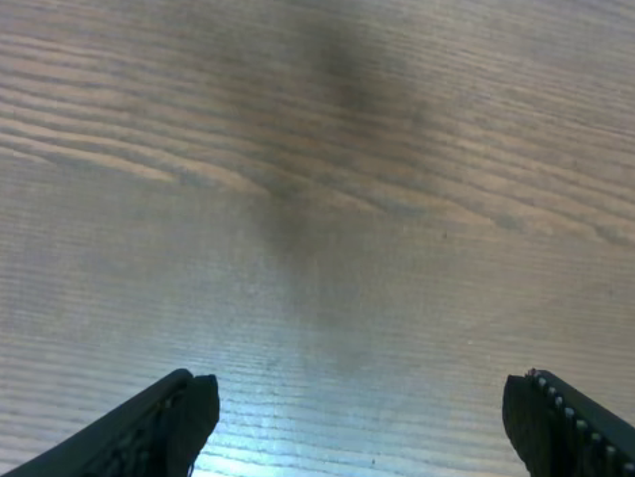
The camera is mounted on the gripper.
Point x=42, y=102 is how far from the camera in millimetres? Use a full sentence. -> Relative to the camera, point x=42, y=102 sits at a depth of 299 millimetres.
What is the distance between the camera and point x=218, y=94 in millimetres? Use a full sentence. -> From the viewpoint of this photo, point x=218, y=94 is 307 millimetres away.
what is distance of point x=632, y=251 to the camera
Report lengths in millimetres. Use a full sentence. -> The camera sees point x=632, y=251 at a depth of 311 millimetres.
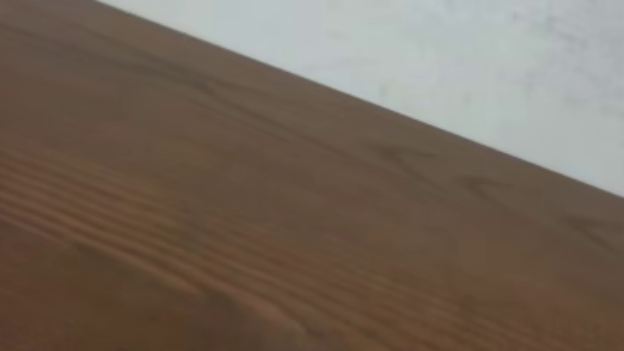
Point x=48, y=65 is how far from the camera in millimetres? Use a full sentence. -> Relative to the camera, point x=48, y=65 sits at a depth of 511 millimetres.
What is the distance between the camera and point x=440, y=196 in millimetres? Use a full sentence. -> From the viewpoint of this photo, point x=440, y=196 is 485 millimetres away.
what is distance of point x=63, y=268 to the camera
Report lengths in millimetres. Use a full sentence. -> The camera sees point x=63, y=268 at a depth of 325 millimetres.
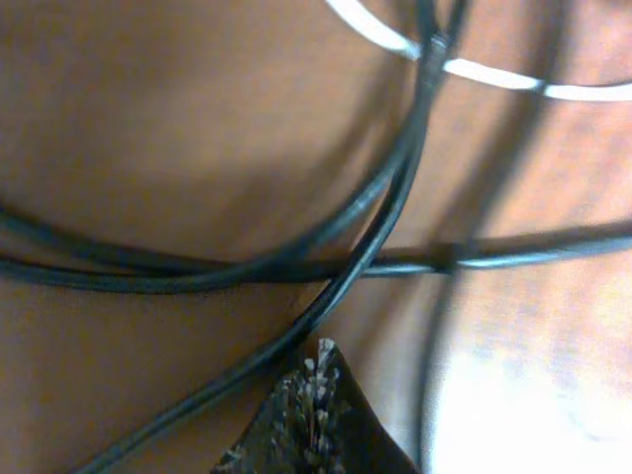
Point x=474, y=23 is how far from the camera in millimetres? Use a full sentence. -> Relative to the camera, point x=474, y=23 sits at a depth of 117 millimetres.
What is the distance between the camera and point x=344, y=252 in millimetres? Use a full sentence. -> From the viewpoint of this photo, point x=344, y=252 is 108 millimetres away.
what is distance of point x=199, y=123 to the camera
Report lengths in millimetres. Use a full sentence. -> The camera sees point x=199, y=123 at a depth of 110 millimetres.
